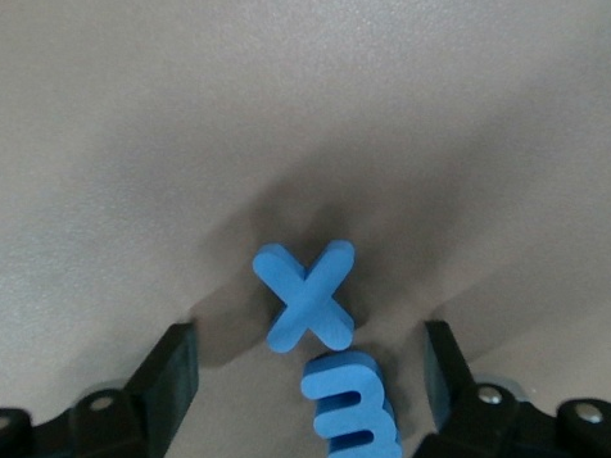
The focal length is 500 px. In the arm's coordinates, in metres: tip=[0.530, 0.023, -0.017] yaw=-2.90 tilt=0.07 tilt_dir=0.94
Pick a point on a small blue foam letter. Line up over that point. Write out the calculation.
Small blue foam letter: pixel (356, 413)
Going straight down, the gripper lands at: (310, 339)
Gap right in the image ~ 0.015 m
Gap up in the image ~ -0.014 m
Image right, in the arm's axes = (cos(yaw), sin(yaw)) = (cos(-2.90), sin(-2.90)) = (-0.971, -0.239)
Image up, in the arm's axes = (-sin(yaw), cos(yaw)) = (0.239, -0.971)
Move = gap right * image right + gap up * image up = 0.015 * (-0.971, -0.239) + (-0.014) * (0.239, -0.971) = (-0.018, 0.010) m
Goal = tip + move = (0.530, 0.023) + (-0.018, 0.010) = (0.512, 0.033) m
Length of the move = sqrt((-0.018)**2 + 0.010**2) = 0.021 m
Lined up to begin with (within 0.02 m)? 0.021 >= 0.02, so no
